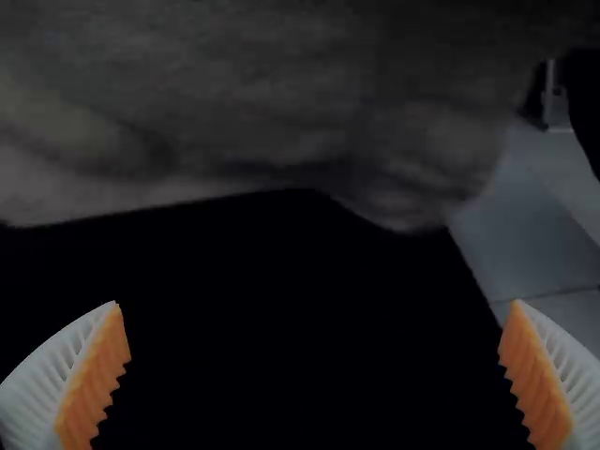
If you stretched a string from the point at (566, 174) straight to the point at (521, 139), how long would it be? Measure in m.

0.514

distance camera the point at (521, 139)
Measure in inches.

114.3

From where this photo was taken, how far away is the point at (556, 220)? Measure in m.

0.535

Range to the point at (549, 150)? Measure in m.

2.774

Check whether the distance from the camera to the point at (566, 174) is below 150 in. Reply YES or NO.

YES

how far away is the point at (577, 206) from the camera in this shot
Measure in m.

2.167

